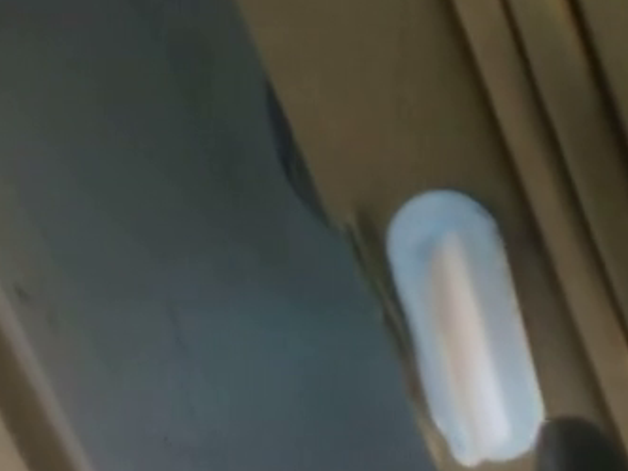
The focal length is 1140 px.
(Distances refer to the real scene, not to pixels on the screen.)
1. How far is it from pixel <410, 253> over to pixel <489, 183>?
roughly 14 mm
2. What depth would a depth sensor at the camera report for pixel <587, 0>?
I'd estimate 141 mm.
3. Where along the depth axis is pixel <489, 183>, counting from the camera?
Approximately 154 mm.
4. Compute the depth of pixel <534, 360> in camera coordinates.
It's roughly 159 mm from the lens.
